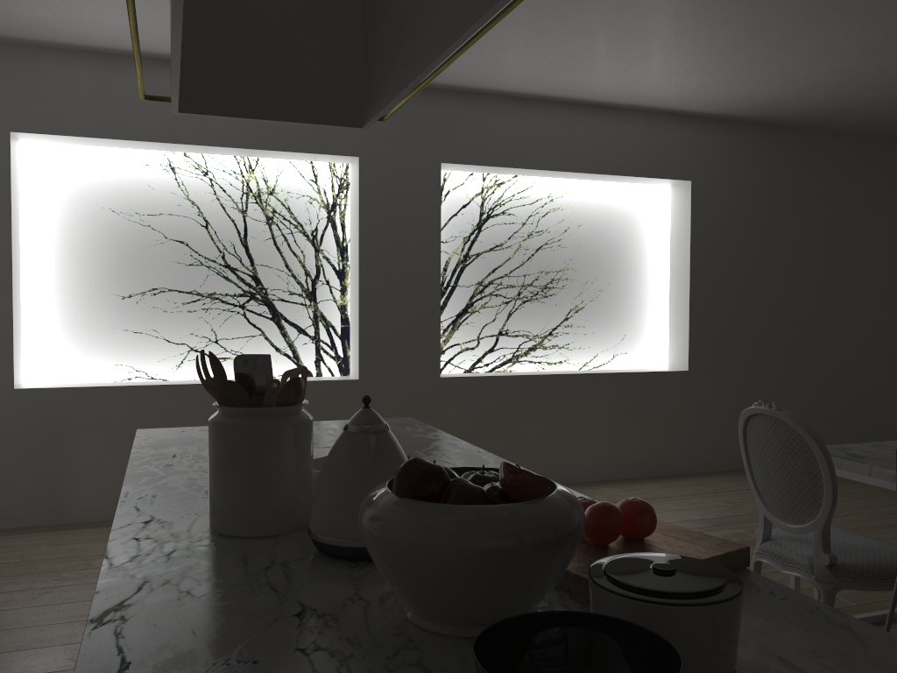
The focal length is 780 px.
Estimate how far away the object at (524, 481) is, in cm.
90.4
